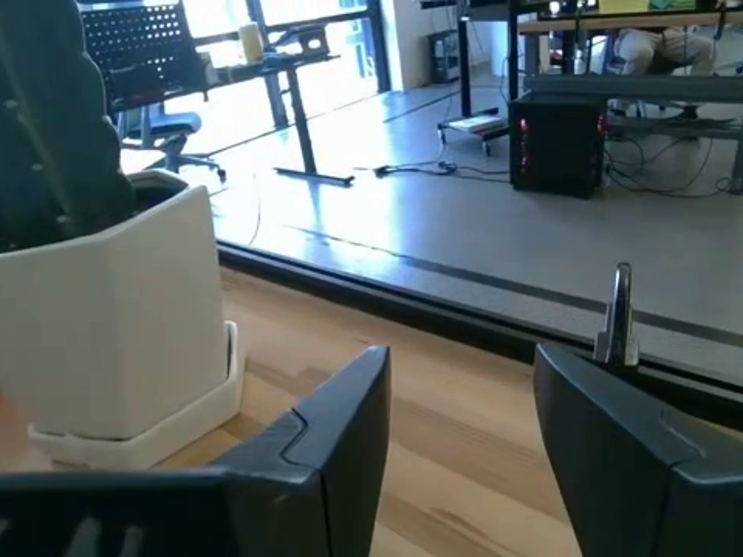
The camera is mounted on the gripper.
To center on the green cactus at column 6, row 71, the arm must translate left.
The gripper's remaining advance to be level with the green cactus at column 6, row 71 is 137 mm.
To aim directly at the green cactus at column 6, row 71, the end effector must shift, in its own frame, up.
